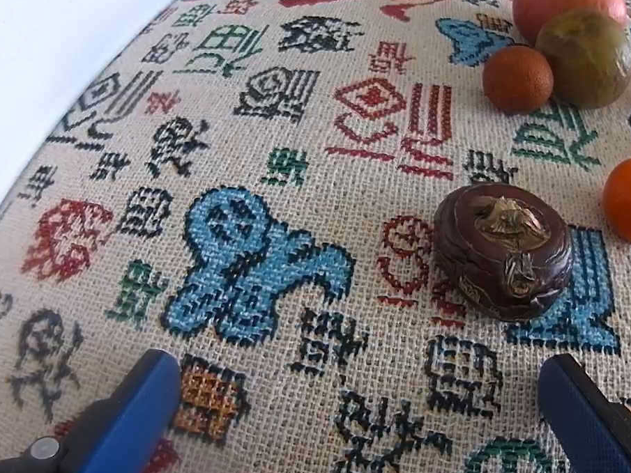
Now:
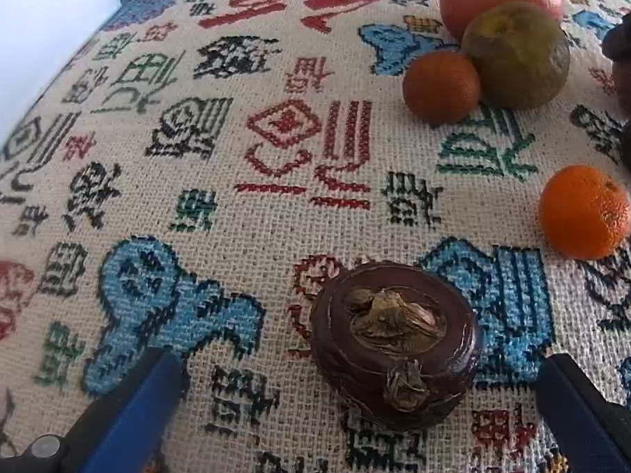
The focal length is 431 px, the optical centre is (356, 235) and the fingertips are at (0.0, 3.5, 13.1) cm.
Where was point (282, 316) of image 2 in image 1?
[372, 267]
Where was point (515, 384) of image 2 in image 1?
[580, 345]
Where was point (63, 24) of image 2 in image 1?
out of view
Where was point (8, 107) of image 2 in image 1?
[86, 62]
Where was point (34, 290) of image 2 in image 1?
[112, 229]
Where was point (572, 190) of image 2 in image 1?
out of view
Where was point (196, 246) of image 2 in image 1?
[288, 198]
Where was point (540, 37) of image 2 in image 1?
[609, 42]
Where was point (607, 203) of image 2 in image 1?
out of view
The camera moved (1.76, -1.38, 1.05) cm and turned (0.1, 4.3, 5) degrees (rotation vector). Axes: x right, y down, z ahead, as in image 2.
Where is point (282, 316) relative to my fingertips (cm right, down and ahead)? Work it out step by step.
Match in image 1: (372, 267)
Lens distortion: small
Corrected for the turn = (372, 267) rotated by (-0.1, -4.3, -5) degrees = (342, 268)
Parallax in x = 342 - 282 = 60 px
Pixels from centre = 342 - 356 = -14 px
Depth = (focal length · move right - pixels from centre · move ahead) / parallax = (431 · 1.76 - (-14) · 1.05) / 60 = (758.56 - (-14.7)) / 60 = 773.26 / 60 = 12.9 cm
Right of the camera = (x - centre x) · depth / focal length = (282 - 356) · 12.9 / 431 = -2.2 cm
Down from the camera = (y - centre y) · depth / focal length = (316 - 235) · 12.9 / 431 = 2.4 cm
From the fingertips = (right, down, depth) - fingertips = (-2.2, 2.4, 12.9) - (0.0, 3.5, 13.1) = (-2.2, -1.1, -0.2) cm
Between the fingers? maybe
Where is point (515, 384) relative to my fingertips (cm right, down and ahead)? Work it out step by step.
Match in image 1: (580, 345)
Lens distortion: noticeable, but triangulation still works here
Corrected for the turn = (580, 345) rotated by (-0.1, -4.3, -5) degrees = (549, 324)
Parallax in y = 324 - 384 = -60 px
Pixels from centre = 324 - 235 = 89 px
Depth = (focal length · move down - pixels from centre · move ahead) / parallax = (431 · (-1.38) - 89 · 1.05) / (-60) = (-594.78 - 93.45) / (-60) = -688.23 / (-60) = 11.5 cm
Right of the camera ≈ 4.7 cm
Down from the camera ≈ 4.4 cm
From the fingertips = (right, down, depth) - fingertips = (4.7, 4.4, 11.5) - (0.0, 3.5, 13.1) = (4.7, 0.9, -1.6) cm
Between the fingers? maybe
